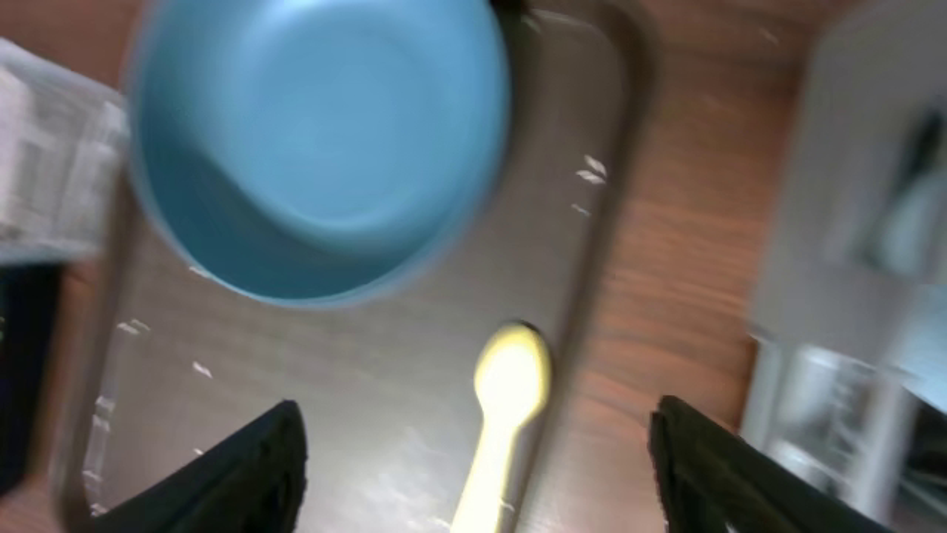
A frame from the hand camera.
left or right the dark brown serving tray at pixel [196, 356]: left
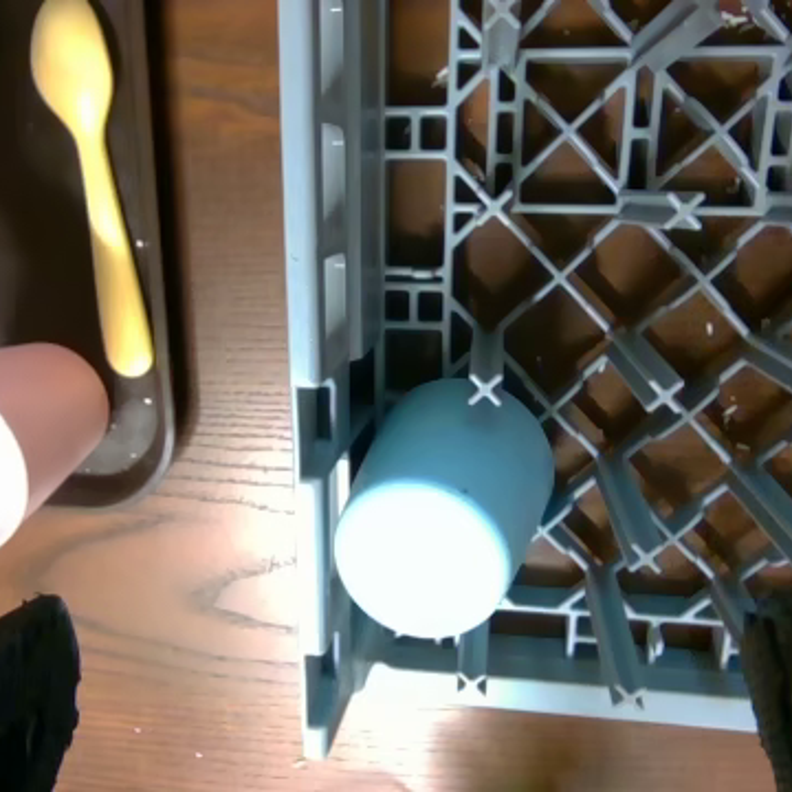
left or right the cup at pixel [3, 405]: left
